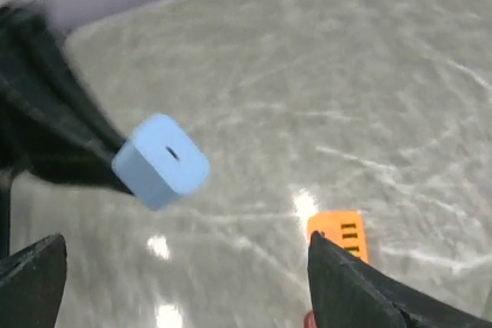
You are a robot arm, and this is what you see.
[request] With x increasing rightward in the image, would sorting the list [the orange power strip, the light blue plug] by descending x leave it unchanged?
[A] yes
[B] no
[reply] A
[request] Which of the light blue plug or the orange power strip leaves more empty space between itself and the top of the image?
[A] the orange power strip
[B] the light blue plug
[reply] A
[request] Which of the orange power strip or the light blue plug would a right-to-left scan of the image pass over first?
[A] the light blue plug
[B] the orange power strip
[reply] B
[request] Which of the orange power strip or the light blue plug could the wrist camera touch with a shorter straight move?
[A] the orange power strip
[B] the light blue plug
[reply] B
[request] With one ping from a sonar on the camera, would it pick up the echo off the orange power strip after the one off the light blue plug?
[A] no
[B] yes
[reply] B
